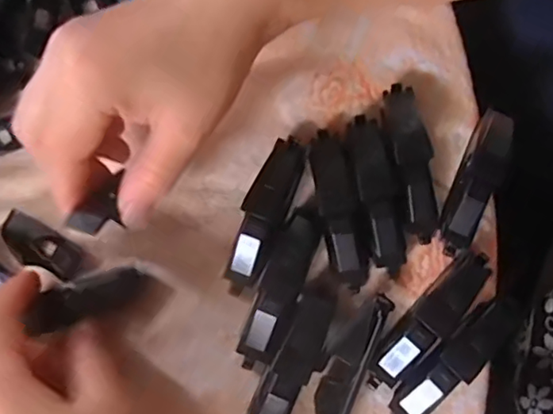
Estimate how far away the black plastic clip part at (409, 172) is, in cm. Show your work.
Opposite edges: (394, 83), (430, 239)
Real span ≈ 8.1 cm
Apparent span = sqrt((430 - 394)^2 + (239 - 83)^2) = 160 px
Focal length ≈ 560 px
Distance = focal length * real span / apparent span = 560 * 8.1 / 160 = 28.4 cm
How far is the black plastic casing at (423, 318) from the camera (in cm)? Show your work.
Opposite edges: (487, 258), (373, 384)
Real span ≈ 8.2 cm
Apparent span = sqrt((487 - 373)^2 + (384 - 258)^2) = 170 px
Distance = focal length * real span / apparent span = 560 * 8.2 / 170 = 27.0 cm
